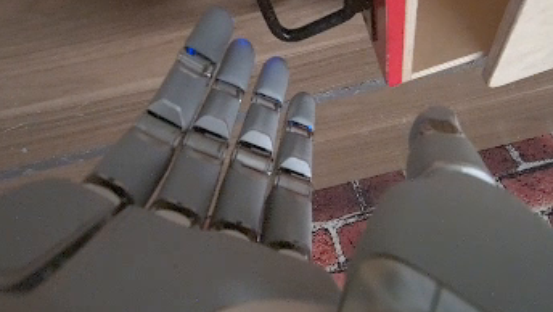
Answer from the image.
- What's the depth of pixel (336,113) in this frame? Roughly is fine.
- 41 cm.
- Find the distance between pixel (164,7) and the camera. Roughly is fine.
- 25 cm.
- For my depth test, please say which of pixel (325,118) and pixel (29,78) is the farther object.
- Pixel (325,118).
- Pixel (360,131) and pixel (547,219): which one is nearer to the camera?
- Pixel (360,131).
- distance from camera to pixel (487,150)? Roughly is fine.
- 62 cm.
